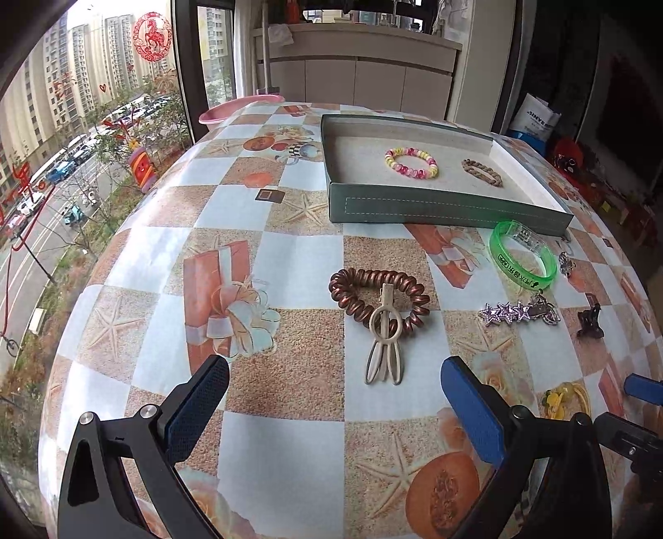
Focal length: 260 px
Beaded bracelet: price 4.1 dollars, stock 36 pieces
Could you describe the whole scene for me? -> A table covered in a checkered cloth printed with starfish, shells and gifts holds a shallow tray with two bracelets, and more hair accessories and a bright green band lie outside it. Dark gripper jaws with blue pads show at the bottom of the view. To the left, a window with red decorations looks out on a street with parked cars and tall apartment buildings.
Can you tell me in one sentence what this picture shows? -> A gripper's dark jaws reach over a table with a patterned checkered cloth, where hair accessories and bracelets lie in and around a shallow grey-green tray.
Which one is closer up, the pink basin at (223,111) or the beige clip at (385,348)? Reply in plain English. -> That's the beige clip.
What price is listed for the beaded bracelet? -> 4.1 dollars
